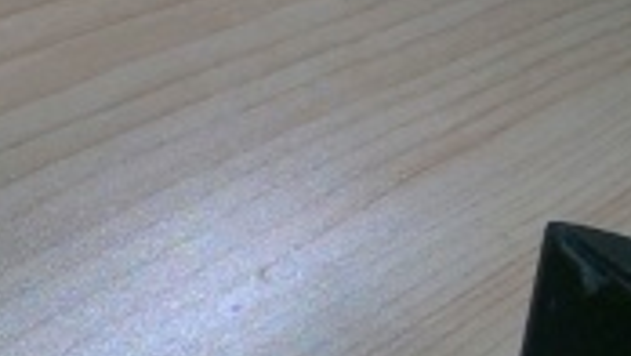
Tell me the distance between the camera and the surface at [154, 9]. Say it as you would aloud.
eighteen centimetres

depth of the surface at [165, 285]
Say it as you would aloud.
fourteen centimetres

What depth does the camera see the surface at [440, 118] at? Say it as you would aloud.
nineteen centimetres

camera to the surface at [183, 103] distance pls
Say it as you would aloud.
seventeen centimetres

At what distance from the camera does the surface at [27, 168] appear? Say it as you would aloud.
fourteen centimetres

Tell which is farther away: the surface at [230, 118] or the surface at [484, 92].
the surface at [484, 92]

